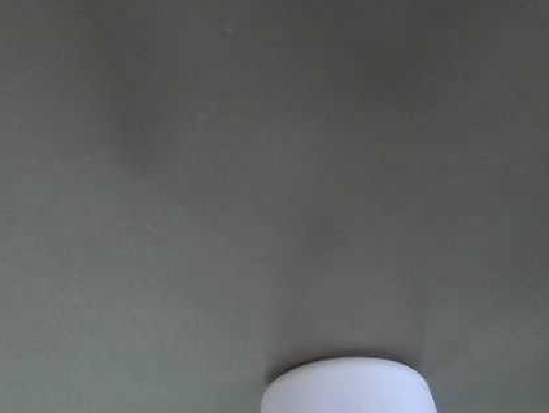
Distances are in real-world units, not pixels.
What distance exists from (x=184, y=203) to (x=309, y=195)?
0.074 feet

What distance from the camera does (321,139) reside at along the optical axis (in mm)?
97

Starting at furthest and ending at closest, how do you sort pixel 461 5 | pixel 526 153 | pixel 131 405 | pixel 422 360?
pixel 131 405
pixel 422 360
pixel 526 153
pixel 461 5

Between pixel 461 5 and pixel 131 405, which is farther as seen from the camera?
pixel 131 405

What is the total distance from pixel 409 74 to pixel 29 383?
152 millimetres

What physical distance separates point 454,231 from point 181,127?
0.06 meters

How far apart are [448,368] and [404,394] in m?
0.03

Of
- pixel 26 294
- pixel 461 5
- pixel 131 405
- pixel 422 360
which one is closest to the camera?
pixel 461 5

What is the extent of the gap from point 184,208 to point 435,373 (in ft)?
0.40

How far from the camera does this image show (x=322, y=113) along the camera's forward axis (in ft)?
0.30

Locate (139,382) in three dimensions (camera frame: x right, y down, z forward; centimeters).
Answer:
(-4.2, 5.5, 18.8)

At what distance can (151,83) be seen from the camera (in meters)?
0.09

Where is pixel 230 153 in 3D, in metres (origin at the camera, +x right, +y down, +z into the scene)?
(-0.007, -0.009, 0.099)

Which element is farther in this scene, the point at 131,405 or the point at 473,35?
the point at 131,405

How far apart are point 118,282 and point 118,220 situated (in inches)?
0.99

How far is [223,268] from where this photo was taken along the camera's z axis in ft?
0.42

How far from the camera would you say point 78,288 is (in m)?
0.13

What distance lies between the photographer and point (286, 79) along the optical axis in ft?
0.28

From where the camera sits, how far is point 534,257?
0.13 meters

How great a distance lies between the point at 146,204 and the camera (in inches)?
4.31

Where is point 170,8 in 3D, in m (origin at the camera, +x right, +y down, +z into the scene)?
(-0.013, -0.024, 0.075)

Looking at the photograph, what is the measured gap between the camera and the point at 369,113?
0.09 metres
